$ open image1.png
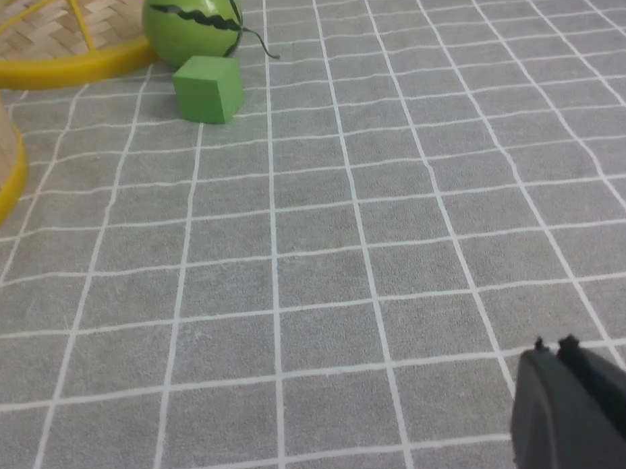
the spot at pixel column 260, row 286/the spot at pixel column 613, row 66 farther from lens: The spot at pixel column 613, row 66
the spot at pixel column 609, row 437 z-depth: 83 mm
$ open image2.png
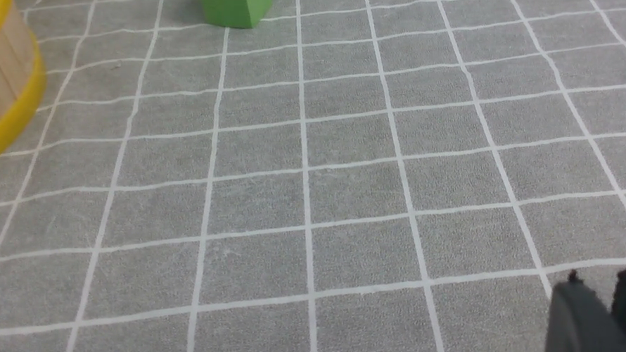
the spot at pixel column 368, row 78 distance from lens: 383 mm
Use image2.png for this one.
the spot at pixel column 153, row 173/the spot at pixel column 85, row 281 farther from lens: The spot at pixel column 153, row 173
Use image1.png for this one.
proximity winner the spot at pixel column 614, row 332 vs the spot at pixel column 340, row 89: The spot at pixel column 614, row 332
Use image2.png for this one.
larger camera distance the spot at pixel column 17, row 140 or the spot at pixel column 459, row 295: The spot at pixel column 17, row 140
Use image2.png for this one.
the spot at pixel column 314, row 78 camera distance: 387 mm
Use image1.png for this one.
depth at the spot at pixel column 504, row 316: 286 mm
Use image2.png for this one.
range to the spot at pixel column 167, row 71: 408 mm
